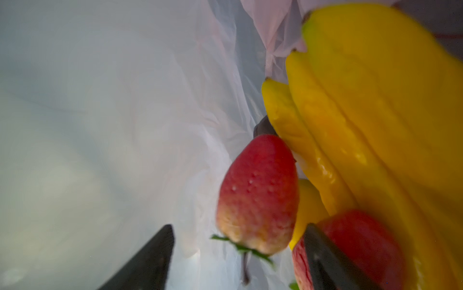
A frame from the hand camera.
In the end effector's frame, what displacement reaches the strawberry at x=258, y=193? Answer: 1.0 cm right / 2.2 cm up / 1.0 cm forward
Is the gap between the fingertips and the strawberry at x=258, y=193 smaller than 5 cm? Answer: yep
